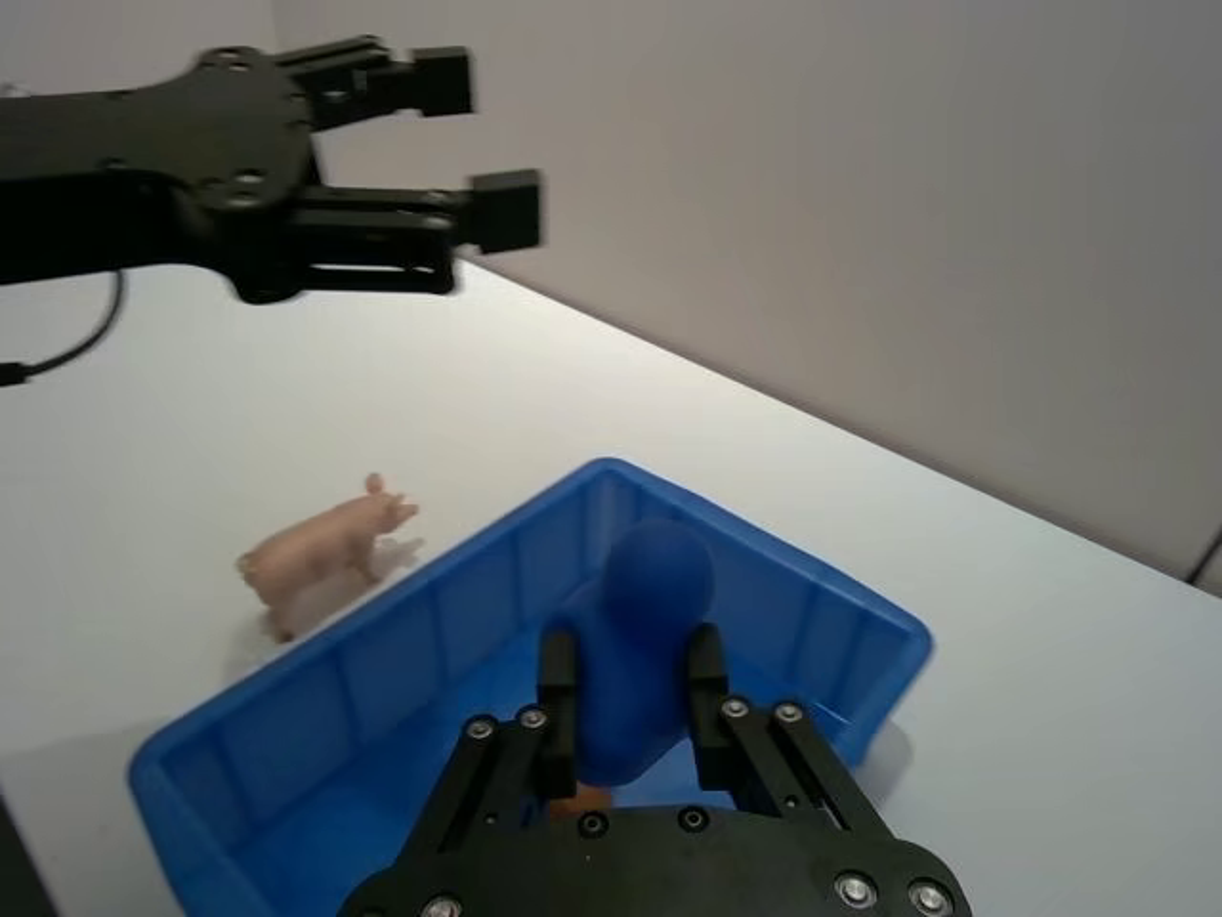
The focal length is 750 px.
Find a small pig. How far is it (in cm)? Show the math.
Position in the image: (333, 543)
Opposite edges: (262, 599), (409, 502)
Size in the image = √((409 - 262)² + (599 - 502)²) = 176 px
True size ≈ 8.8 cm
Distance = focal length × true size / size in the image = 750 × 8.8 / 176 = 37.5 cm
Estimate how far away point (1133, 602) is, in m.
0.414
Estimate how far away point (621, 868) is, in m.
0.103
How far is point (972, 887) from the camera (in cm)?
29.2
